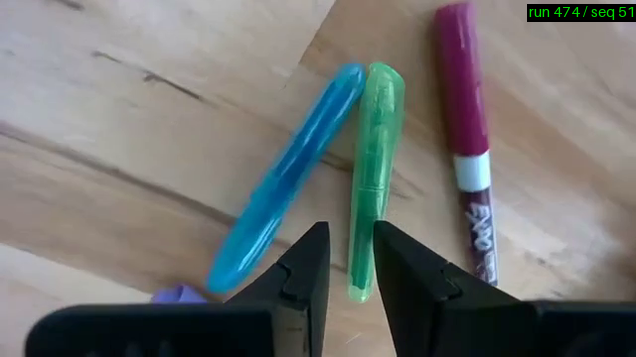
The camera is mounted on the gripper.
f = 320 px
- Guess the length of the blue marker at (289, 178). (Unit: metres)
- about 0.093m
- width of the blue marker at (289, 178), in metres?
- about 0.013m
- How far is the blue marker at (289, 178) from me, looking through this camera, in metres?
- about 0.107m
